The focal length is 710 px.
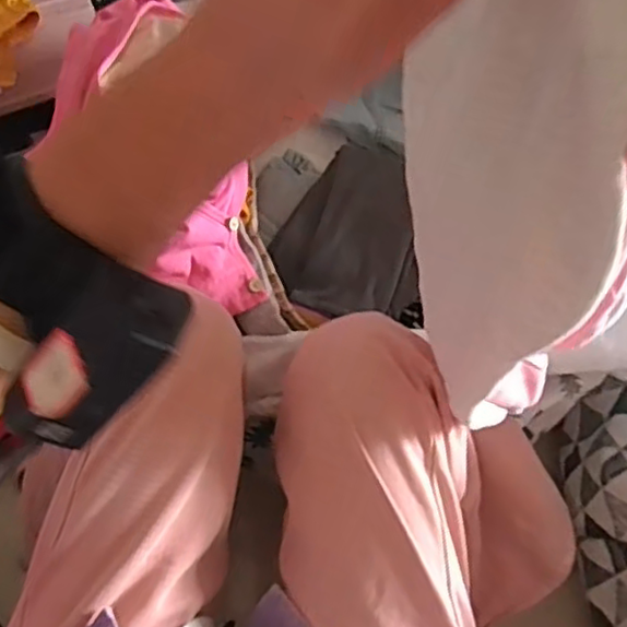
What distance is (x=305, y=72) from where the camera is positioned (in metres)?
0.19

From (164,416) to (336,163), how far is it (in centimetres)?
38.7

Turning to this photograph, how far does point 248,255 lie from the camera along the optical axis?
2.107 feet

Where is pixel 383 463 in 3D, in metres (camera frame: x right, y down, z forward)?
(0.045, 0.103, 0.506)

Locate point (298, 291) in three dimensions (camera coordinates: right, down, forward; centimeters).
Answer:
(-1.7, -2.2, 69.0)

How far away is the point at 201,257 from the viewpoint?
23.81 inches

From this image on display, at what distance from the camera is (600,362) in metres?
0.65

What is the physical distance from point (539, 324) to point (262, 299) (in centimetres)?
35.5

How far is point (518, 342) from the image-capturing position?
326 mm

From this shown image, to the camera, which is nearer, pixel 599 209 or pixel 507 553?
pixel 599 209

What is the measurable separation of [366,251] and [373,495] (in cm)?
26.8

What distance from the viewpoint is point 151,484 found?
472 mm

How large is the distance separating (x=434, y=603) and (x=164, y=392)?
221mm

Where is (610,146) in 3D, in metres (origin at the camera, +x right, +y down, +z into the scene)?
(0.081, -0.047, 0.212)

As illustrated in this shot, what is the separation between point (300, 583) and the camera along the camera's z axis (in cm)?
49.5

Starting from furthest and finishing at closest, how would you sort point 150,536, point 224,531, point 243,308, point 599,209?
point 243,308
point 224,531
point 150,536
point 599,209

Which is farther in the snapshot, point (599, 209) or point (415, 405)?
point (415, 405)

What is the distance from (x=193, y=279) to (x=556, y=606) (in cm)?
54.3

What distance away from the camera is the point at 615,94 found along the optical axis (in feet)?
0.65

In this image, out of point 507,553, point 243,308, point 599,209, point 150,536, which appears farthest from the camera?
point 507,553

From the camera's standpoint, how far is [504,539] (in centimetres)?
69.4

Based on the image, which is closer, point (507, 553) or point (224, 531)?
point (224, 531)

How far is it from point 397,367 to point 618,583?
1.404ft
